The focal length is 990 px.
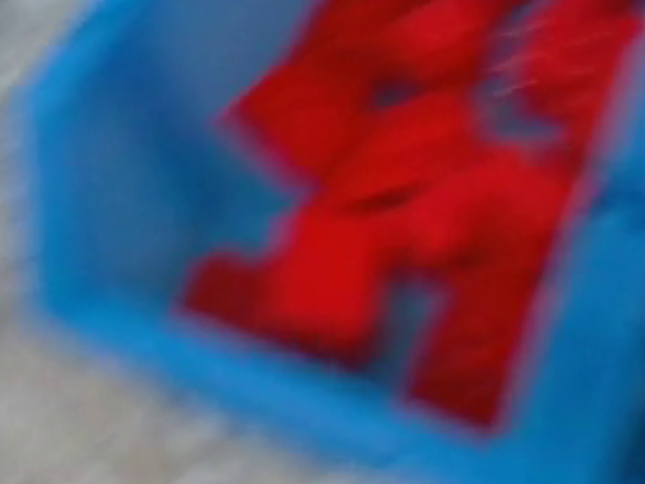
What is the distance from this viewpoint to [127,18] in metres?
0.268

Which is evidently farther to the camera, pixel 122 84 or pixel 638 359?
pixel 122 84

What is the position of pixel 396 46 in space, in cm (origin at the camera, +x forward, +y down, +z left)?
(35.3, -7.0, -2.7)

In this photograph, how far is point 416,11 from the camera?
0.353 metres

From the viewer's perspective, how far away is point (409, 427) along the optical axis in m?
0.258

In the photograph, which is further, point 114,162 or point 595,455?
point 114,162

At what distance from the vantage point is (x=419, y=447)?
0.255 meters

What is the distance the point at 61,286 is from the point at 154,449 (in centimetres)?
7.4

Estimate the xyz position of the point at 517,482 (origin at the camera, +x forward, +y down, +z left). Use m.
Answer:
(0.243, 0.060, -0.049)

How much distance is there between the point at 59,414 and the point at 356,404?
11.9cm

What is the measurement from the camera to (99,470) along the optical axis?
1.071 ft

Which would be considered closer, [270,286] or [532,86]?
[270,286]

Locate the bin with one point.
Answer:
[275,359]

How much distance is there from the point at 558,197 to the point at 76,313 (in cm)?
14.8

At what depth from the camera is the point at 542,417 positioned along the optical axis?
231mm

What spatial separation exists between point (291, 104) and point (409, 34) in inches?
1.99

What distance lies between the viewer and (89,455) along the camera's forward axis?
0.329 m

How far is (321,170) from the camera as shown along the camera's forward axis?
333 mm
